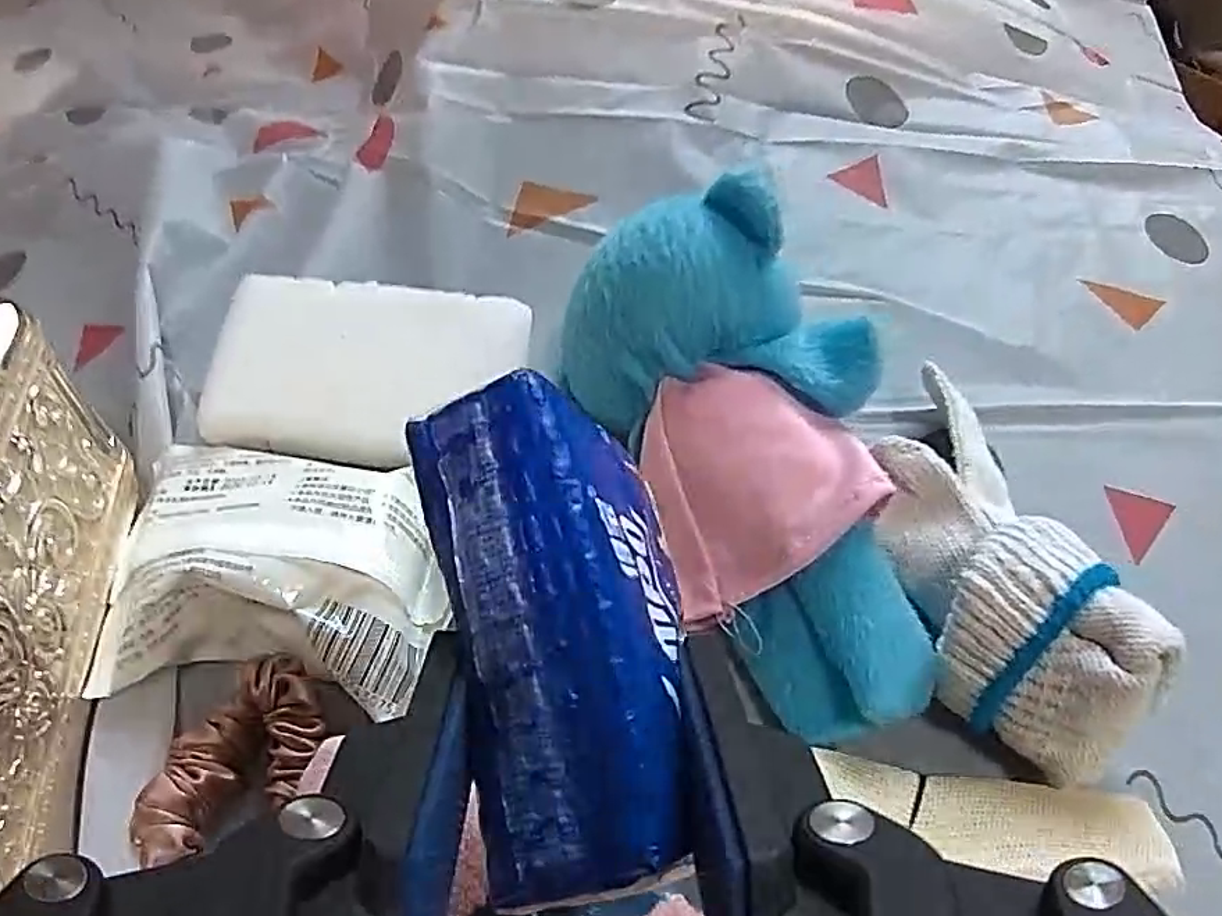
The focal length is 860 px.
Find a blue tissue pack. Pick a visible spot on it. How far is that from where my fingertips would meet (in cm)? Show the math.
Where the fingertips would meet: at (579, 664), depth ≈ 12.9 cm
Blue tissue pack: at (559, 641), depth ≈ 10.3 cm
Forward = object depth - fingertip depth = 10.3 - 12.9 = -2.6 cm
Right of the fingertips ≈ -0.3 cm
Down from the fingertips ≈ -1.0 cm
Straight-line distance = √(forward² + right² + down²) = √((-2.6)² + (-0.3)² + (-1.0)²) = 2.8 cm
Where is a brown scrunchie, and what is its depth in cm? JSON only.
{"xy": [232, 752], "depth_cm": 19.4}
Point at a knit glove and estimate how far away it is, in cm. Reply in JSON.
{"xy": [1025, 641], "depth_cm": 16.3}
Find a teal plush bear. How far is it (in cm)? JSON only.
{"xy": [705, 349], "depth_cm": 21.4}
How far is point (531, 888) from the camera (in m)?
0.10
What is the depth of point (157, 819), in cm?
17.6
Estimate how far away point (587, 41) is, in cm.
33.4
